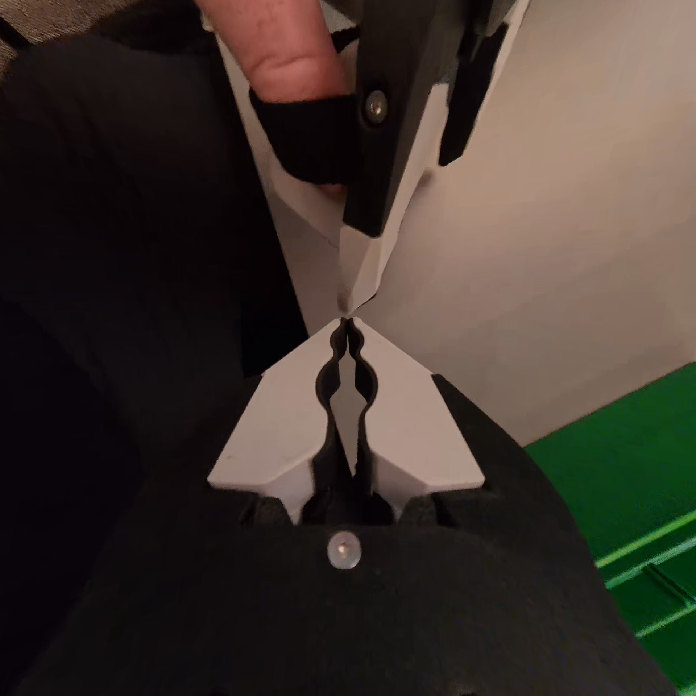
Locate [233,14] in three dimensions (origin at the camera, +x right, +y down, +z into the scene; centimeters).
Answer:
(-2.6, -7.7, 6.7)

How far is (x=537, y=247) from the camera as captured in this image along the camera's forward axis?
0.218m

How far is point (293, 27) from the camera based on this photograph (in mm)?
69

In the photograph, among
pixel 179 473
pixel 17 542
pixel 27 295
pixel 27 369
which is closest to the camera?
pixel 179 473

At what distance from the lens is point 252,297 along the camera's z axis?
21.2 centimetres

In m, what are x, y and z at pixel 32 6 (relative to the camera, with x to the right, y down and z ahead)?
(-0.781, -0.844, 0.722)

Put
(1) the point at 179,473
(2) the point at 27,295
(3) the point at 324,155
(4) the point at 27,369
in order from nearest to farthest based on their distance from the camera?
(1) the point at 179,473, (3) the point at 324,155, (4) the point at 27,369, (2) the point at 27,295

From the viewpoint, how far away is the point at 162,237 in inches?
7.96

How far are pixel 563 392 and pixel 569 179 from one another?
161 millimetres

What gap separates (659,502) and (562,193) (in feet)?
0.665

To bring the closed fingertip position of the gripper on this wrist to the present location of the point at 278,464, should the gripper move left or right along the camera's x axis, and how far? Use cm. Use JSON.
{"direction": "left", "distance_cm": 1.6}

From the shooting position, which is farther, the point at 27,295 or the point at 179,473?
the point at 27,295

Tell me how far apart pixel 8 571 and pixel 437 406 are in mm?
218

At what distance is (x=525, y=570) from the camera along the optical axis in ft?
0.156

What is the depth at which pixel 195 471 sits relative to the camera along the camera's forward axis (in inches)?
2.58

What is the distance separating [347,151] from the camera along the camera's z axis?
86 millimetres

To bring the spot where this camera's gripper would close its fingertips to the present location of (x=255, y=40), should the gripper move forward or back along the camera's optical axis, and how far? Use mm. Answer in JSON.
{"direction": "back", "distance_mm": 83}

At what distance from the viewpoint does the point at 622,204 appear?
8.56 inches

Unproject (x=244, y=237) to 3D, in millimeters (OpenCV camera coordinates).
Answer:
(-73, -78, 206)

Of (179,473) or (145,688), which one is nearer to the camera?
(145,688)

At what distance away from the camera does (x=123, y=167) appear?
196 millimetres

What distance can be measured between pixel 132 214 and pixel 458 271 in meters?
0.232

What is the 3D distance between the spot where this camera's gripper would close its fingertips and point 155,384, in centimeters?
15.9

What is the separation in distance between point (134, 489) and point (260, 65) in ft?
0.859

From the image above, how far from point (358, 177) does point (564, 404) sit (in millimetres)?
250

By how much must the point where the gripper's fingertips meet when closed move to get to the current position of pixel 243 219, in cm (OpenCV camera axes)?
(-7.4, -7.5, 5.2)

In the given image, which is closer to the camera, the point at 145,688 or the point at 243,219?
the point at 145,688
